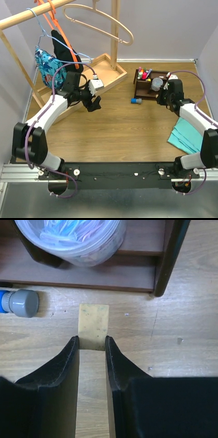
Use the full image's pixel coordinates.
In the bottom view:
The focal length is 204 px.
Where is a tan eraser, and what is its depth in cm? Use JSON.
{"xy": [93, 325], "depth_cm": 14.8}
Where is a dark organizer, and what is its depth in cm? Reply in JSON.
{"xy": [161, 252], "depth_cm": 14.8}
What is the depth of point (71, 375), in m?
0.106
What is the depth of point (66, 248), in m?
0.110
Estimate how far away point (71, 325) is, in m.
0.248
